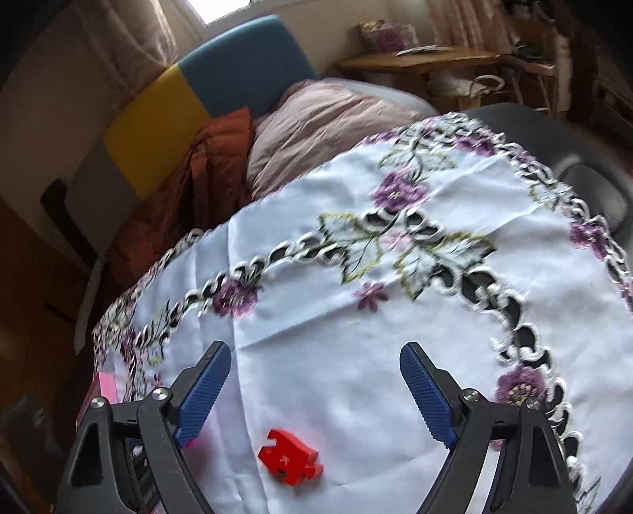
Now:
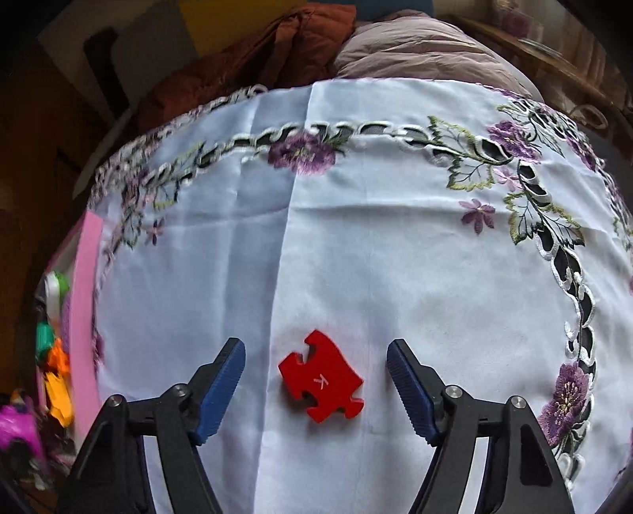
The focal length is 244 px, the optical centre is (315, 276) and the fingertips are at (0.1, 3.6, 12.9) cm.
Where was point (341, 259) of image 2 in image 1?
[279, 376]
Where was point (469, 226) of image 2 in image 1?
[365, 310]
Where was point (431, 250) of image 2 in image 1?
[339, 344]
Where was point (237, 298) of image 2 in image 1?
[224, 419]
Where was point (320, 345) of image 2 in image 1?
[278, 436]
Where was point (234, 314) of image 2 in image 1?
[226, 431]
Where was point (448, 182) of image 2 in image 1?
[342, 278]
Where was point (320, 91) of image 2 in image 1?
[235, 228]
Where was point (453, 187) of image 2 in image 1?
[347, 280]
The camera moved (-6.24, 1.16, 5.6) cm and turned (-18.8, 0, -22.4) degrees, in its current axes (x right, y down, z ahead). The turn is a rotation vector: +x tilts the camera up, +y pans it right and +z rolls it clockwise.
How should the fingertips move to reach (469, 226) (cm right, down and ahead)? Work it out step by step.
In image 1: (365, 310)
Lens distortion: too large to triangulate
Depth by eye ≈ 13.5 cm
Right of the camera ≈ 10.2 cm
Down from the camera ≈ -3.3 cm
Offset = (right, down, depth) - fingertips = (10.2, -3.3, 13.5) - (0.1, 3.6, 12.9) = (10.1, -6.9, 0.6) cm
If I closed now, would that point be between the fingertips? no
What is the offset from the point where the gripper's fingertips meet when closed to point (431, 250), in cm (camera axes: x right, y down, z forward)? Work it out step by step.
In image 1: (339, 344)
Lens distortion: too large to triangulate
Depth by eye ≈ 13.6 cm
Right of the camera ≈ 7.1 cm
Down from the camera ≈ -1.6 cm
Offset = (right, down, depth) - fingertips = (7.1, -1.6, 13.6) - (0.1, 3.6, 12.9) = (7.0, -5.2, 0.7) cm
If I closed now, would that point be between the fingertips? no
